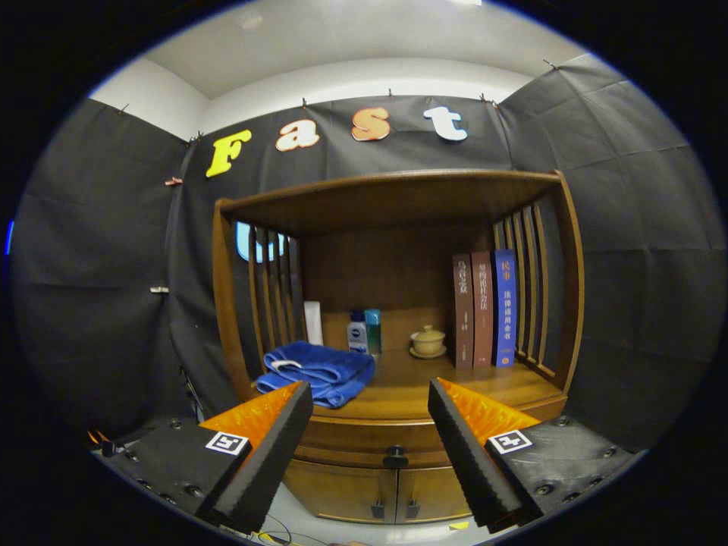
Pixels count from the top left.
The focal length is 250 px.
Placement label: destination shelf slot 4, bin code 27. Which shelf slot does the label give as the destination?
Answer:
The label gives shelf slot 4 as the destination.
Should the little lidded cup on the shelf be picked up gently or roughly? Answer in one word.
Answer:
Gently
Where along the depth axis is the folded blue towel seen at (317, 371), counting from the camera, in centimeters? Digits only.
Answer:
38.4
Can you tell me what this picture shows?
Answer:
A two-jawed gripper faces a wooden cabinet holding a folded blue towel, some toiletries, a lidded cup and three thick books, with colorful letters on the black cloth behind it.
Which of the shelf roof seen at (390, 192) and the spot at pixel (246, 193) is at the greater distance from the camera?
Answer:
spot at pixel (246, 193)
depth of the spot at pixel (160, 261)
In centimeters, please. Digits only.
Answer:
93.7
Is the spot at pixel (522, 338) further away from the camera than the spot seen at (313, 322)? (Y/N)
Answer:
N
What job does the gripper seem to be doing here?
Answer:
It seems to be getting ready to handle or tidy the items on a wooden shelf.
